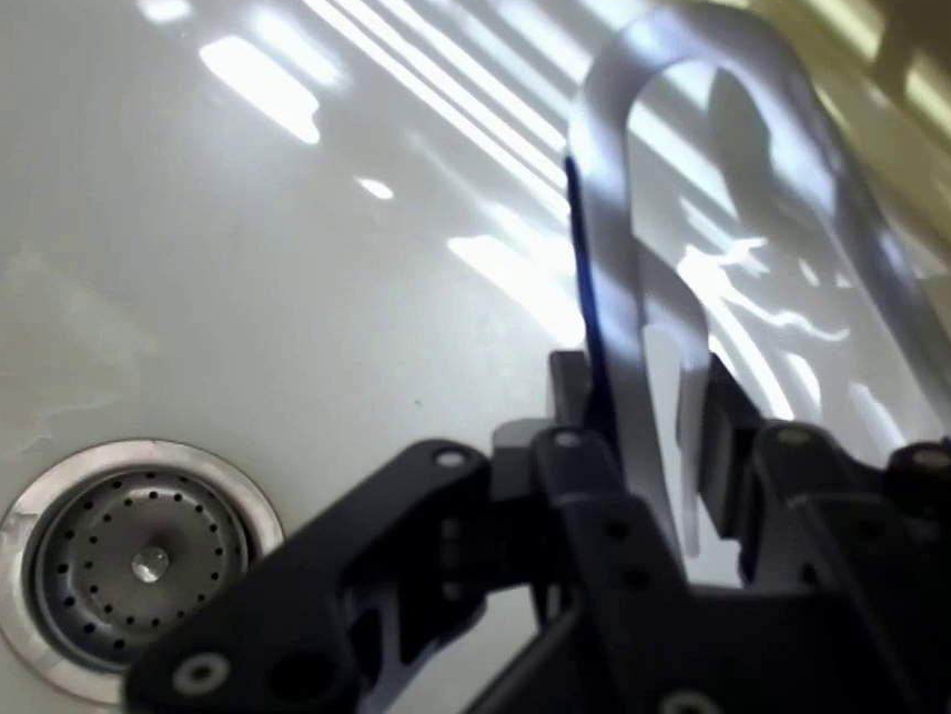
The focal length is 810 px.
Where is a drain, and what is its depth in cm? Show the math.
Pixel: (139, 526)
Endpoints: (15, 650), (214, 456)
Size in pixels = sqrt((214 - 15)^2 + (650 - 456)^2) = 278 px
True size ≈ 10.7 cm
Depth = focal length * true size / size in pixels = 810 * 10.7 / 278 = 31.2 cm
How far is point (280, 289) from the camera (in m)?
0.312
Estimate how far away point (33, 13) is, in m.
0.279
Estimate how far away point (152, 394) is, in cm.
31.2
